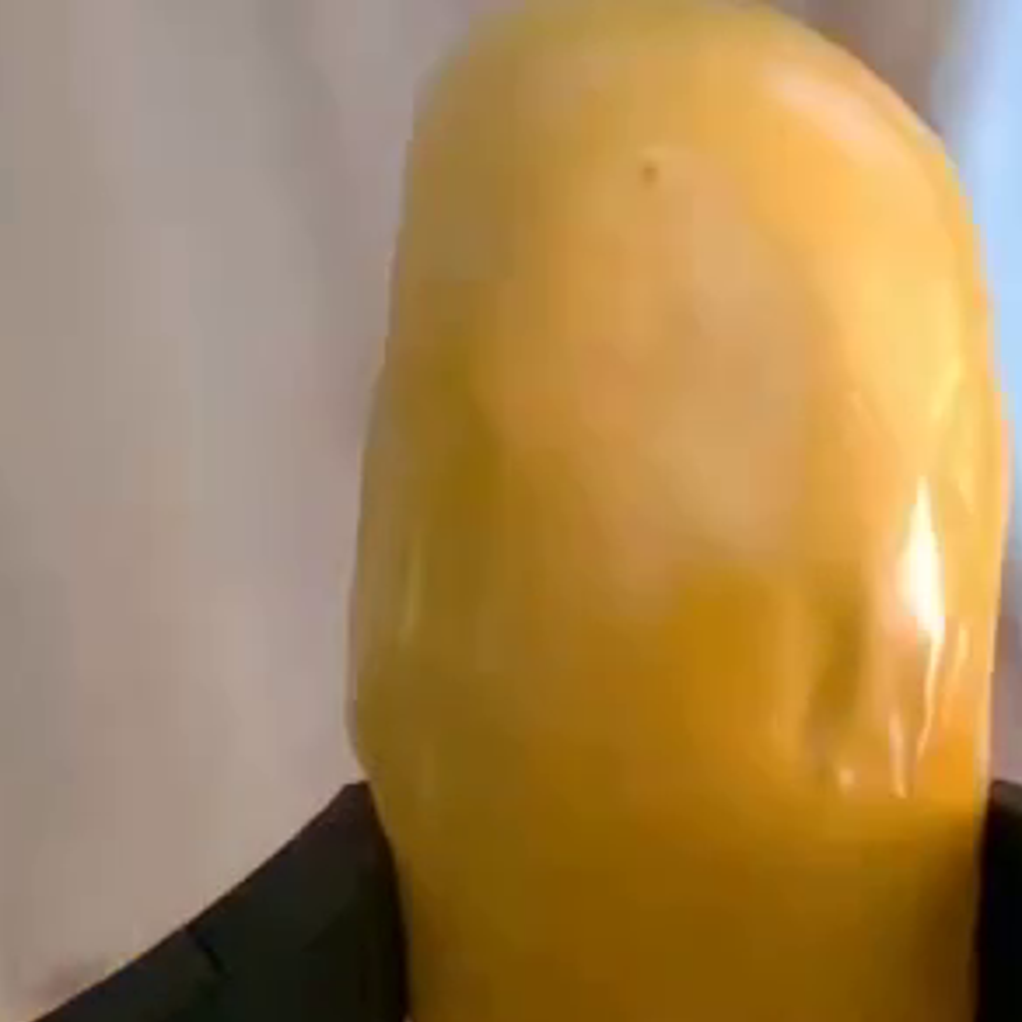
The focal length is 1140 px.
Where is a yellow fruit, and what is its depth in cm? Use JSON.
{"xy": [684, 477], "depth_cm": 8.2}
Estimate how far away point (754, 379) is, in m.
0.08
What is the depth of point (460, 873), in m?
0.09
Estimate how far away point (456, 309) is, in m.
0.09
